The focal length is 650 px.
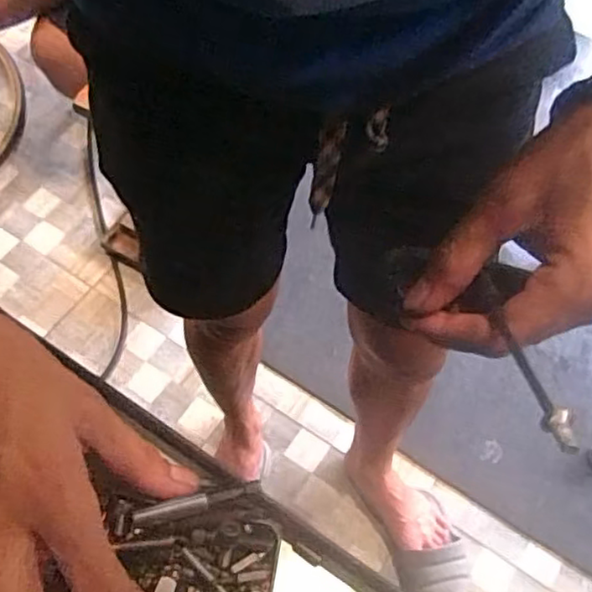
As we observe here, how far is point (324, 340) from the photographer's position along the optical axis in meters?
1.351

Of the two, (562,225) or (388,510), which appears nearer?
(562,225)

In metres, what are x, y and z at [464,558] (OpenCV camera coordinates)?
(0.305, 0.481, 1.137)

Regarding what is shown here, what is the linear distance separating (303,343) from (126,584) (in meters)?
1.118

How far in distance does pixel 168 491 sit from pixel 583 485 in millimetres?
1240

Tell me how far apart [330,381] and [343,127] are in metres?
0.905

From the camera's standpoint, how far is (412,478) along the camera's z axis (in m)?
1.231

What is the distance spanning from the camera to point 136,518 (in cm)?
28.0

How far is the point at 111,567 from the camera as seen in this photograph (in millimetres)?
225

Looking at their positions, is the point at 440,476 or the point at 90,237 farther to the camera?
the point at 90,237

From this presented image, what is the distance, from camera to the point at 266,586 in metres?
0.276

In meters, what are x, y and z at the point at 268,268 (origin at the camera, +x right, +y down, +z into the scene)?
(-0.029, -0.023, 0.666)

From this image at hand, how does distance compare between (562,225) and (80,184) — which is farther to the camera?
(80,184)

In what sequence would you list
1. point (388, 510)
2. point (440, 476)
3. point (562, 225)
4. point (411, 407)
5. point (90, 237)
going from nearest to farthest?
point (562, 225)
point (411, 407)
point (388, 510)
point (440, 476)
point (90, 237)

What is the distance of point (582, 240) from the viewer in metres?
0.293

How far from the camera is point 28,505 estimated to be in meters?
0.228

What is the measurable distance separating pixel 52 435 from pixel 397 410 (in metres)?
0.754

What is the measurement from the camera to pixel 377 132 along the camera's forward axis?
19.04 inches

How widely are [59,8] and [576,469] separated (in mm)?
1349

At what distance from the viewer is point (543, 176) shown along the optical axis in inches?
11.96

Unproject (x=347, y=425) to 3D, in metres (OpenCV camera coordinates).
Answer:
(0.103, 0.269, 1.292)

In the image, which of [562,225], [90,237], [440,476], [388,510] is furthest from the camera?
[90,237]

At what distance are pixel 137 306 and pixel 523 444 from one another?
85.6cm
